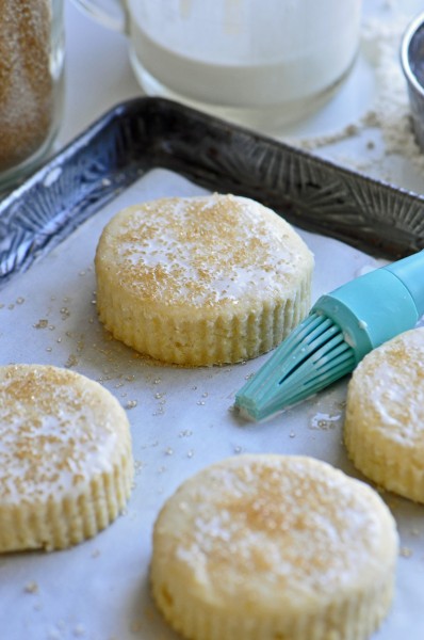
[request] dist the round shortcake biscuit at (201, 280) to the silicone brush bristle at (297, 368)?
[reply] 4.4 cm
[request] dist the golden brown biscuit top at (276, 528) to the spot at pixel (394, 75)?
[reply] 27.9 cm
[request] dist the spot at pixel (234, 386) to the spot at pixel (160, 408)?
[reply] 2.6 cm
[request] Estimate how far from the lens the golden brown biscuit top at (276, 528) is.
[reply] 41.9 cm
